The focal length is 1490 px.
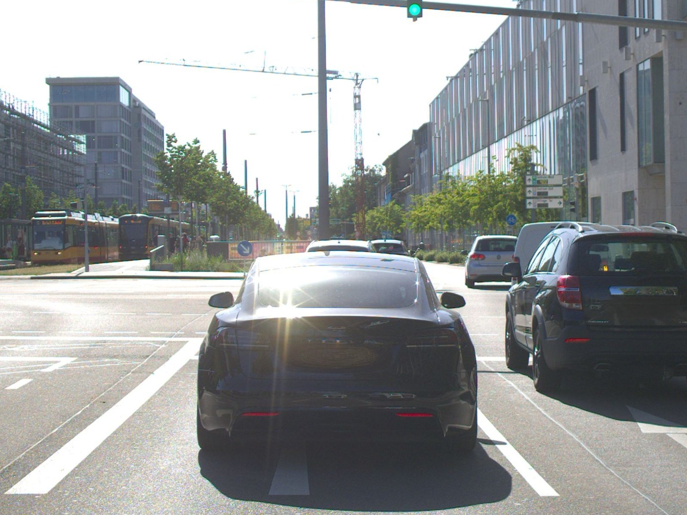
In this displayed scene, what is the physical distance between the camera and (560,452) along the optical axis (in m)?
11.0

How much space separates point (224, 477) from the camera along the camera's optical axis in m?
9.69

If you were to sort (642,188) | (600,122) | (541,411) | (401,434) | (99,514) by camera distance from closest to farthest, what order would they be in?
(99,514) → (401,434) → (541,411) → (642,188) → (600,122)

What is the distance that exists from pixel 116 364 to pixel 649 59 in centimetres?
5159

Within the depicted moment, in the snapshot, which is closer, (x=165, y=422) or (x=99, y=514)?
(x=99, y=514)

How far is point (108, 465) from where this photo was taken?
1011cm

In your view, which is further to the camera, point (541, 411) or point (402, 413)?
point (541, 411)

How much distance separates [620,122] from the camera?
7242 centimetres

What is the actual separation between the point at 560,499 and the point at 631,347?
5.22 meters

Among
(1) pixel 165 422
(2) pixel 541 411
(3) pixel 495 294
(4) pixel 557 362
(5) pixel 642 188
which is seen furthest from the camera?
(5) pixel 642 188

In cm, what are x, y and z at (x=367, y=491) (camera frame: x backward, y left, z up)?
(-923, -15, -144)

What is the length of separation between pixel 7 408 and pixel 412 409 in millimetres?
5214

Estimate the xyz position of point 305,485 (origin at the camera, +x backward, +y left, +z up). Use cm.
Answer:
(-940, 24, -143)

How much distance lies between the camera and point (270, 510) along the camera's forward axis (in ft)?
28.3

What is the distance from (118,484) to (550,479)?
2.80 m

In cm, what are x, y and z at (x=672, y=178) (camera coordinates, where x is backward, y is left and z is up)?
(-6576, -1456, 346)

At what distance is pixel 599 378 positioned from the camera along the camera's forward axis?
1479 cm

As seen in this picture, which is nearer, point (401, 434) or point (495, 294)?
point (401, 434)

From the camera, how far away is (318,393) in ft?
31.2

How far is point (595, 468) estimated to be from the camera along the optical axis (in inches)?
401

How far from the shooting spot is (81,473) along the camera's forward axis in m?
9.76

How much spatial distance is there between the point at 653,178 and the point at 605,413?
2118 inches

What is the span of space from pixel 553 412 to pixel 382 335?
14.3ft
